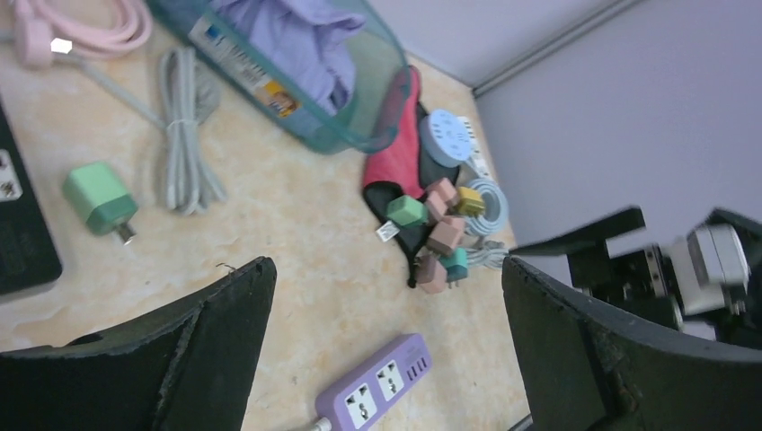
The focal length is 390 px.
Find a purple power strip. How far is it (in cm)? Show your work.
Position in the image: (358, 399)
Opposite edges: (361, 364), (392, 405)
Span in the image = √((392 - 361)² + (405 - 364)²) = 51 px
True span ≈ 5.5 cm
Distance from the camera = focal length × true span / span in the image = 390 × 5.5 / 51 = 42.1 cm
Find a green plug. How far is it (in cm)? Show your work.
Position in the image: (96, 193)
Opposite edges: (79, 168), (129, 241)
Span in the image = √((129 - 79)² + (241 - 168)²) = 88 px
True span ≈ 6.5 cm
Distance from the camera = focal length × true span / span in the image = 390 × 6.5 / 88 = 28.8 cm
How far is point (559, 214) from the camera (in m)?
0.864
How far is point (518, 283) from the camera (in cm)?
13.0
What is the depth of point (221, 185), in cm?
38.7
